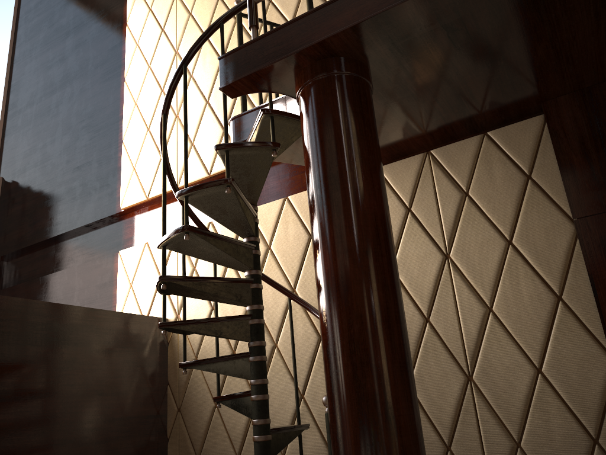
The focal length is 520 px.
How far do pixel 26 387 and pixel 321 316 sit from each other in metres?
1.65

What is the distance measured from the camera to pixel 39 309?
2734 mm

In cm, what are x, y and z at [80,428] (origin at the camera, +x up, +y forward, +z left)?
(-106, 277, 117)

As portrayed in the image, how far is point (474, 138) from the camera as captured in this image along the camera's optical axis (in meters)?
2.69

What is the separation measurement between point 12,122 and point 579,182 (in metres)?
5.22

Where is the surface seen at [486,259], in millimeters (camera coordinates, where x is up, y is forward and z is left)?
(-154, 2506, -878)

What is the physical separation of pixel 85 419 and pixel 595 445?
244 centimetres

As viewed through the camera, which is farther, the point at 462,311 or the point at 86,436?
the point at 86,436

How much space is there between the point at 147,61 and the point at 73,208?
54.0 inches

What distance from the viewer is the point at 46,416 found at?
2.62 m

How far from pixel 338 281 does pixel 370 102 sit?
2.50 feet

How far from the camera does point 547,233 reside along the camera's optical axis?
240cm

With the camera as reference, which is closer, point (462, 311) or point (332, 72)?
point (332, 72)

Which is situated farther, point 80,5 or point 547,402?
point 80,5

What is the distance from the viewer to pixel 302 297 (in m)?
2.99

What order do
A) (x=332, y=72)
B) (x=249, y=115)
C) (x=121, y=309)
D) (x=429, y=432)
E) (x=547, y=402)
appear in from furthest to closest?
(x=121, y=309), (x=249, y=115), (x=429, y=432), (x=547, y=402), (x=332, y=72)

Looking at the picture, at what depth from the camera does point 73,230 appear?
172 inches

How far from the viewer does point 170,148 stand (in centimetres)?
392

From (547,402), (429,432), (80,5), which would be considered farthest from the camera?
(80,5)

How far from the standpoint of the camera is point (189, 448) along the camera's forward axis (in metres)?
3.14

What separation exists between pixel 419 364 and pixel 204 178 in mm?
1965

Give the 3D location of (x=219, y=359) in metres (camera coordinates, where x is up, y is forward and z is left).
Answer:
(-0.62, 2.46, 0.39)

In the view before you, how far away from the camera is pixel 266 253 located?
3.21m
